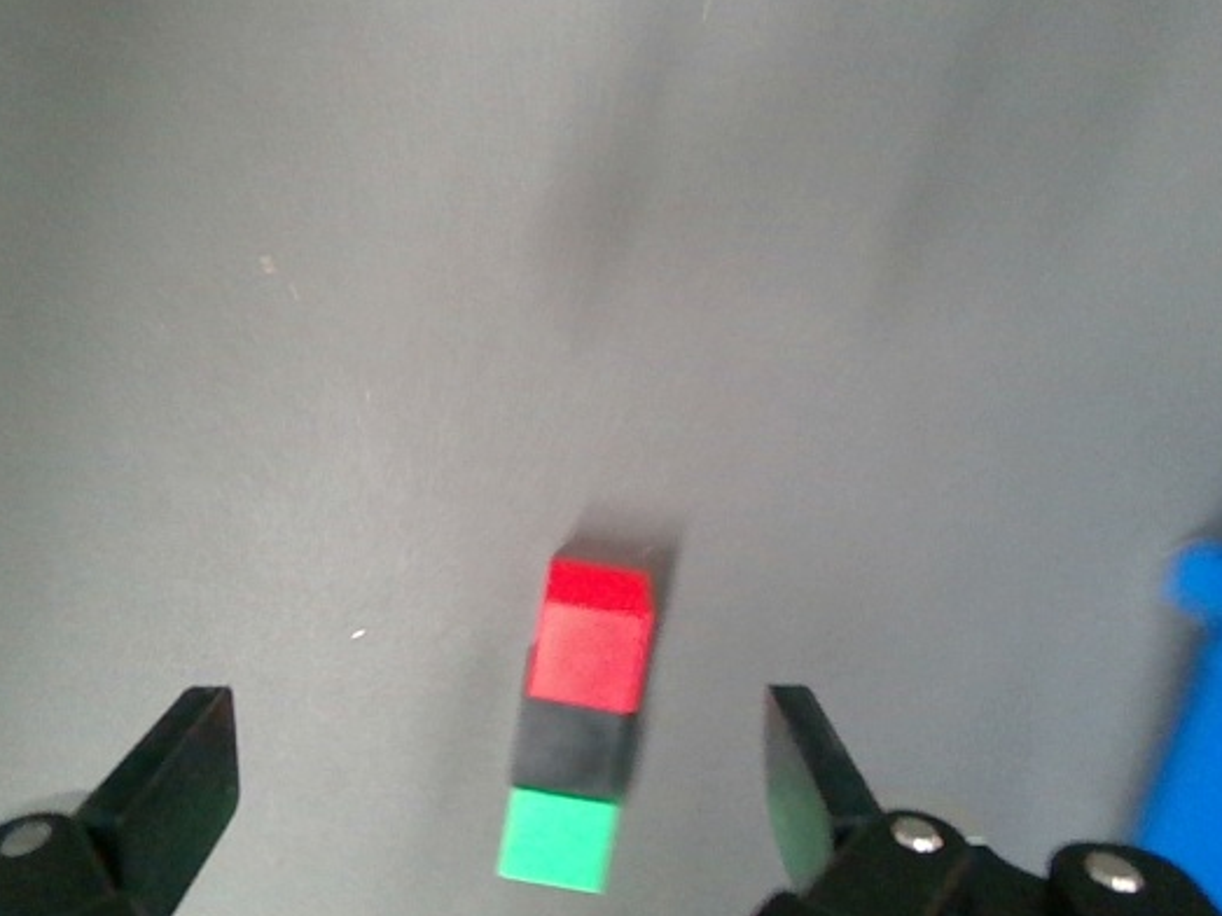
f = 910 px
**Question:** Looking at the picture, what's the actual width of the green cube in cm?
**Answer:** About 3.5cm

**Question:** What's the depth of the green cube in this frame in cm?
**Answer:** About 29.6cm

